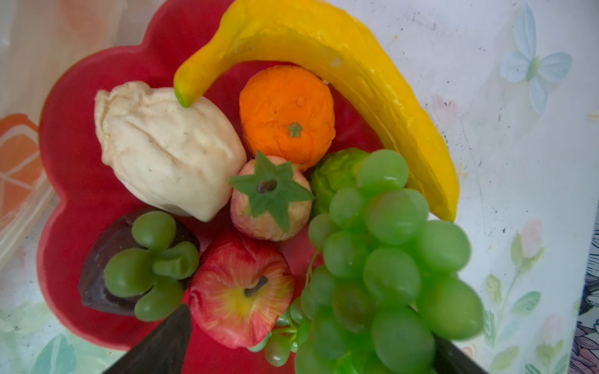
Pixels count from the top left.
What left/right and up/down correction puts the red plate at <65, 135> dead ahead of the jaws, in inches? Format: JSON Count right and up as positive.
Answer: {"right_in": -4.6, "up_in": 2.6}
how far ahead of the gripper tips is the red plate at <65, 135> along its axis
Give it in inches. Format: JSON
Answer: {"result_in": 2.0}
